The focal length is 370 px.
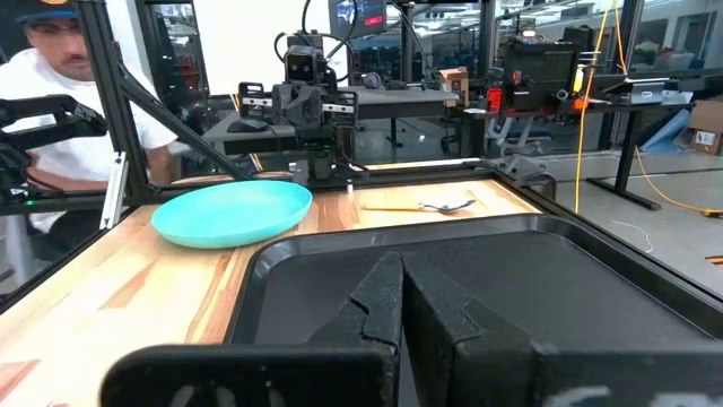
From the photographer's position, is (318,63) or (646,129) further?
(646,129)

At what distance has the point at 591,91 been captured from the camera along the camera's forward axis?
8.129 feet

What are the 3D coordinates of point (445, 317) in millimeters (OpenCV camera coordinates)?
(14, 20, 66)

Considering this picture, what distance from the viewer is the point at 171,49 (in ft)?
10.28

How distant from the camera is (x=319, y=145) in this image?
73.9cm

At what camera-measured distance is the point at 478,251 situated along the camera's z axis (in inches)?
19.35

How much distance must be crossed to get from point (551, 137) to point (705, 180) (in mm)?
1301

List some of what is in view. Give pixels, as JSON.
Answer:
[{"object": "person", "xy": [57, 68]}]

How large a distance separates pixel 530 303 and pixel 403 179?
43.7cm

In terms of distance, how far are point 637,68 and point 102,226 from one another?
17.347 ft

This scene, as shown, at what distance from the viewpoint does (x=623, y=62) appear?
10.277ft

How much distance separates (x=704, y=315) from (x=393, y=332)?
41.9cm

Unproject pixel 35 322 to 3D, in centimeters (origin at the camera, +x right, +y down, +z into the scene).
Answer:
(-35.1, 12.5, 38.4)

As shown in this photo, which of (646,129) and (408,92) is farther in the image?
(646,129)

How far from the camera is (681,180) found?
321.9cm

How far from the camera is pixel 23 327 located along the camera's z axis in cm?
37.8

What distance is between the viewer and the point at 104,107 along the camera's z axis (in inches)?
25.25

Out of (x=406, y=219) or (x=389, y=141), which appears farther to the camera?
(x=389, y=141)
